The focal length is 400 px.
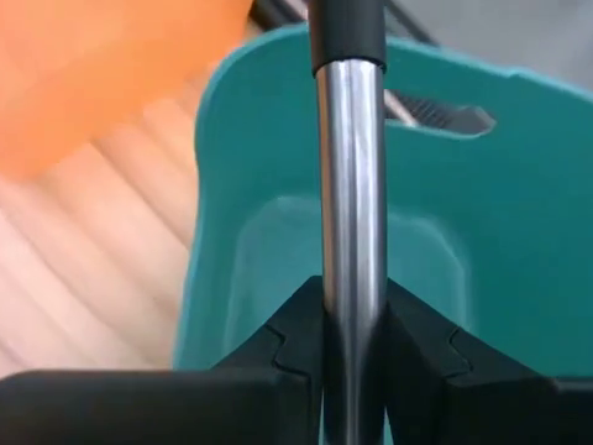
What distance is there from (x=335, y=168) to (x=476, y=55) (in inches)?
65.26

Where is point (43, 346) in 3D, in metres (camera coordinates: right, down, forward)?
(-0.121, 0.060, 0.197)

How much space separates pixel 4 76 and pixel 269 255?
176 mm

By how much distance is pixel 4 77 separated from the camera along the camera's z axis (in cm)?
22.7

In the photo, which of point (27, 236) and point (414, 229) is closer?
point (27, 236)

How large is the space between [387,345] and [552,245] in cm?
14.5

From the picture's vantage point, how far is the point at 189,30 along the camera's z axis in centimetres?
21.3

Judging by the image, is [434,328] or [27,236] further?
[27,236]

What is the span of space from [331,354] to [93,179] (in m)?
0.192

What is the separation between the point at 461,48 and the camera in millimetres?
1458

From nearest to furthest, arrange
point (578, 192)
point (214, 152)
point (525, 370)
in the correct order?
point (525, 370), point (214, 152), point (578, 192)

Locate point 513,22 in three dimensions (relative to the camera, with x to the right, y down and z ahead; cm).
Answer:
(87.7, -80.6, 156.3)

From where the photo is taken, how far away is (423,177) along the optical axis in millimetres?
213

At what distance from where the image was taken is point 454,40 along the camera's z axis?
1.462m

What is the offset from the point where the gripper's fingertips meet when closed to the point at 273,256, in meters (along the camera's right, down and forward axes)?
(-0.029, 0.000, 0.119)

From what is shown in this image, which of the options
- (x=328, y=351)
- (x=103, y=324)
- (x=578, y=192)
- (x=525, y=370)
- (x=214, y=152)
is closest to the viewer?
(x=525, y=370)

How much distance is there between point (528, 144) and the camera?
17.0 centimetres

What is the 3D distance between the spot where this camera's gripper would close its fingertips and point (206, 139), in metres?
0.067

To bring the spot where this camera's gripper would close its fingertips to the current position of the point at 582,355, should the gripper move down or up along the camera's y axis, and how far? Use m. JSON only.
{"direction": "down", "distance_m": 0.040}

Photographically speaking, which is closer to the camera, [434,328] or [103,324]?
[434,328]

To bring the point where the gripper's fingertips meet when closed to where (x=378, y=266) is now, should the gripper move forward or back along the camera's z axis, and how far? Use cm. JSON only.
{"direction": "back", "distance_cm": 2.8}

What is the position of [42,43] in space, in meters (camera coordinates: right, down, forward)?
(-0.146, -0.103, 0.237)

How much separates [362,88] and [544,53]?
1.890 meters

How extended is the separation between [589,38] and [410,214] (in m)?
1.993

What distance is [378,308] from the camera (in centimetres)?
8.0

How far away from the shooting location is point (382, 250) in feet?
0.269

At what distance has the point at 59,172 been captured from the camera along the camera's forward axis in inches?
8.70
